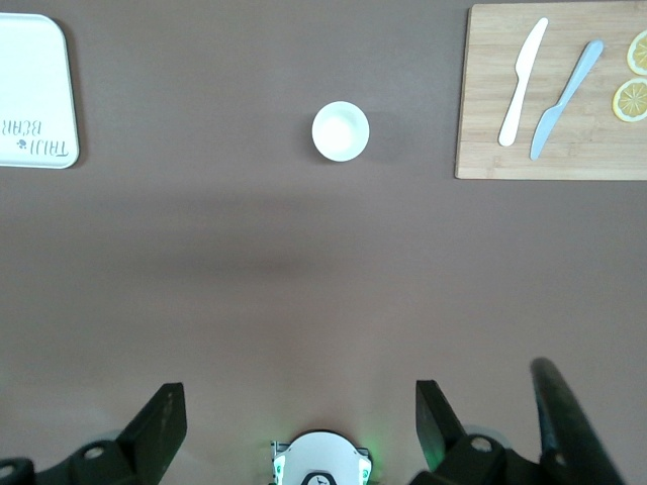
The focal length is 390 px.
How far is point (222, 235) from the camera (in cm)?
64.7
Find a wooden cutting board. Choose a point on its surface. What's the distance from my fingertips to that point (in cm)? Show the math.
Where the fingertips would meet: pixel (300, 386), depth: about 16.4 cm
Wooden cutting board: pixel (591, 146), depth: about 57.2 cm
Forward = object depth - fingertip depth = 57.2 - 16.4 = 40.8 cm
Right of the fingertips: about 40.4 cm
Down from the fingertips: about -20.5 cm
Total distance = sqrt(forward^2 + right^2 + down^2) = sqrt(40.8^2 + 40.4^2 + (-20.5)^2) = 61.0 cm
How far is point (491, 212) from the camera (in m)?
0.615
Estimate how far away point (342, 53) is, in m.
0.566
